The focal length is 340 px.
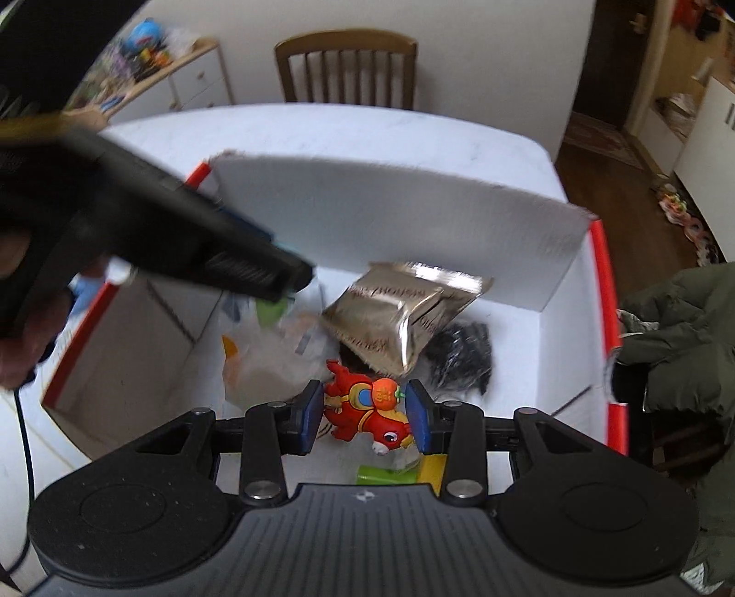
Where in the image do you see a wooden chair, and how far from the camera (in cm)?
(345, 69), 90.8 cm

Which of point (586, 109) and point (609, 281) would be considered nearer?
point (609, 281)

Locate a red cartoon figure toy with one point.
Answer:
(363, 411)

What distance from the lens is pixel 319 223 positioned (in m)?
0.25

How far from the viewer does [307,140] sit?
0.42 metres

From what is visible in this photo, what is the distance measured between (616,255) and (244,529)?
1.72 meters

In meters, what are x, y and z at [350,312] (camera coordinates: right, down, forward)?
(-0.009, 0.003, 0.207)

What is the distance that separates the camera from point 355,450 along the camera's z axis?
0.676ft

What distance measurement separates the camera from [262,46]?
36.08 inches

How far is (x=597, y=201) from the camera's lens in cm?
146.5

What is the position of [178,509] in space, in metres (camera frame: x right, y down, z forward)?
(-0.032, 0.035, 0.046)

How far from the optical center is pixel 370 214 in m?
0.23

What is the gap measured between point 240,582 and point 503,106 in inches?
49.94

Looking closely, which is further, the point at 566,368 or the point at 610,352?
the point at 566,368

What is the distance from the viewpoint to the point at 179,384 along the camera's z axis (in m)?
0.23

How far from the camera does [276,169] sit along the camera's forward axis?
8.58 inches

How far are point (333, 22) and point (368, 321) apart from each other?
1123mm

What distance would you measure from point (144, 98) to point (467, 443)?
110.8cm

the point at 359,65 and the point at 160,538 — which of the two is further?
the point at 359,65
